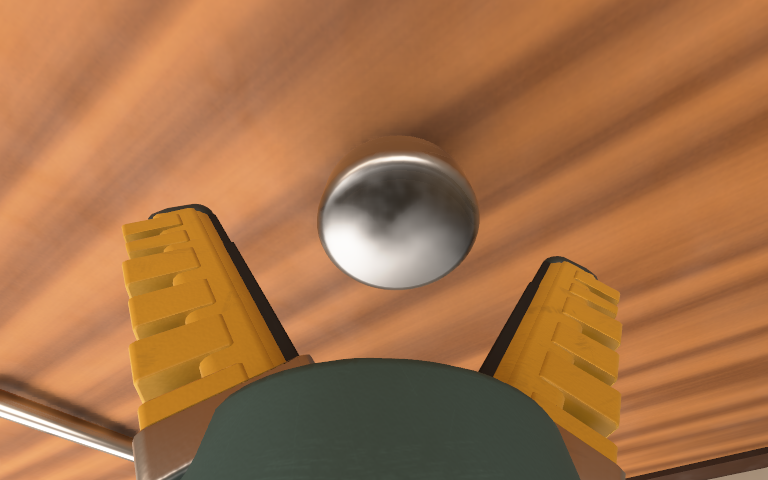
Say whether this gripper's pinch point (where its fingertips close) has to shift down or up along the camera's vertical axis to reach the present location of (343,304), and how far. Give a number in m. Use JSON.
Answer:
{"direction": "down", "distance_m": 0.032}

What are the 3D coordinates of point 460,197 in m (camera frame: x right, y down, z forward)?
(0.026, -0.014, 0.107)

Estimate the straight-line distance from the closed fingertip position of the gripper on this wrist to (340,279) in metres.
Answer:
0.080

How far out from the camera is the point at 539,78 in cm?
13.2

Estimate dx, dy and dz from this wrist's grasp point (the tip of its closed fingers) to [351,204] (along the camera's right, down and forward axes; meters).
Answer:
(-0.010, -0.022, -0.010)

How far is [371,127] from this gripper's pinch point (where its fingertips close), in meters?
0.065

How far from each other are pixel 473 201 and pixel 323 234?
54mm

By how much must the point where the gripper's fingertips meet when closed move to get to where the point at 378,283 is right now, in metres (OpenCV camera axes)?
(-0.001, 0.008, 0.010)

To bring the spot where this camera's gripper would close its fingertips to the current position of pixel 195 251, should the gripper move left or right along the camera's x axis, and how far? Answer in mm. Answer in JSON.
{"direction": "left", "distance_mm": 48}

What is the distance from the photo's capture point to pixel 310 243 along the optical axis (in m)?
0.178

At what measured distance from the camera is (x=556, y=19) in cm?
12.0

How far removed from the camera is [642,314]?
21.1cm

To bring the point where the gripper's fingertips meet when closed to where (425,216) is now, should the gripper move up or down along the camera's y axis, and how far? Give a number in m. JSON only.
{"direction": "up", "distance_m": 0.018}

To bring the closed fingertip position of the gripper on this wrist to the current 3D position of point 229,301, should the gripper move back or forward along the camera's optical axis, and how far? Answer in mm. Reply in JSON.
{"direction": "back", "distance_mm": 47}

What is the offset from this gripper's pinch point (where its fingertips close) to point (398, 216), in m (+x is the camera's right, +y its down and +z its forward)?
(0.006, -0.018, -0.007)

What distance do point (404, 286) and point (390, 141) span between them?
57 millimetres

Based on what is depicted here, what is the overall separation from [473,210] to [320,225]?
0.054m

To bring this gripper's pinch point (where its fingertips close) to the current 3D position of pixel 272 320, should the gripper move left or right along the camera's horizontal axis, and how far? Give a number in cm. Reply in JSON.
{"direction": "left", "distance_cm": 2.4}

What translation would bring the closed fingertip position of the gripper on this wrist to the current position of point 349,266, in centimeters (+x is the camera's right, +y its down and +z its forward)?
(-1.2, 0.1, 0.5)

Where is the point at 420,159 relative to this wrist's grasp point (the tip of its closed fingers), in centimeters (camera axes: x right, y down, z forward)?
(1.3, -3.5, -1.8)
